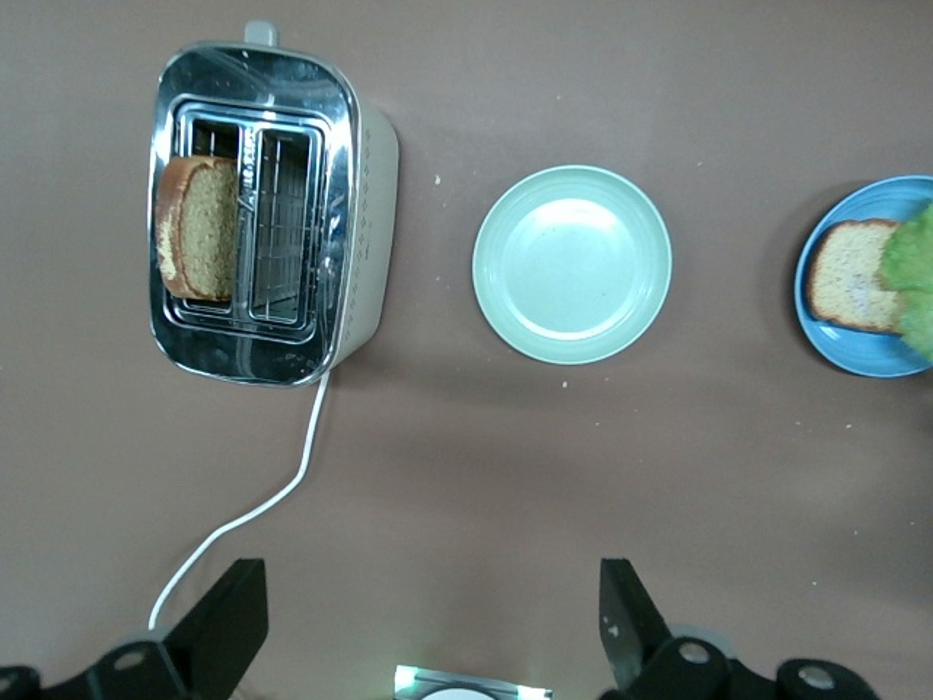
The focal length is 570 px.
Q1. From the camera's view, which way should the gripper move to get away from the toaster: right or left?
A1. right

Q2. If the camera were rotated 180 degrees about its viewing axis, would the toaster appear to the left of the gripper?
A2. no

